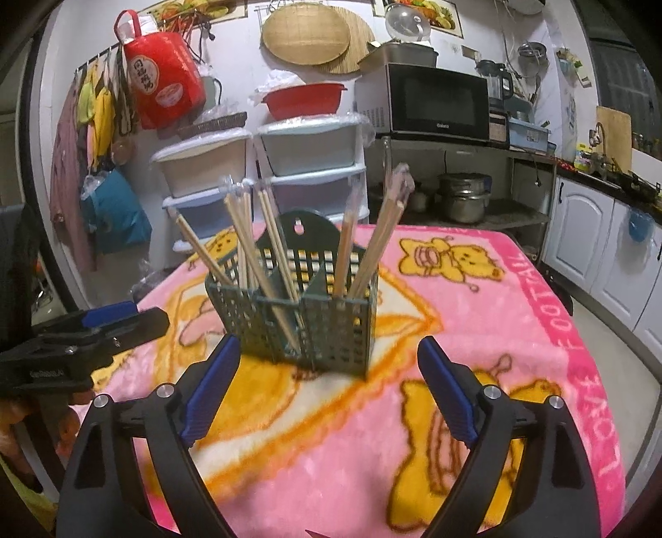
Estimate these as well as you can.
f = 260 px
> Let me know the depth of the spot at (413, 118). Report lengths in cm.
It's roughly 69.3 cm from the lens.
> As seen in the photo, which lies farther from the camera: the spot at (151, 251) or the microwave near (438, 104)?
The farther one is the spot at (151, 251).
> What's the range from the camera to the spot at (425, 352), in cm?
Around 10.8 cm.
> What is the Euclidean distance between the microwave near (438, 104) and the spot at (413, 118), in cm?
approx 11.2 cm
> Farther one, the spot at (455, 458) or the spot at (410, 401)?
The spot at (410, 401) is the more distant one.
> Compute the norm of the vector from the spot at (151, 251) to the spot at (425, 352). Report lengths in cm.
roughly 131.1 cm
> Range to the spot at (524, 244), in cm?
Roughly 122.5 cm.
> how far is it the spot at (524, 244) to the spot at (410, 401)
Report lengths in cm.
I get 154.7 cm.
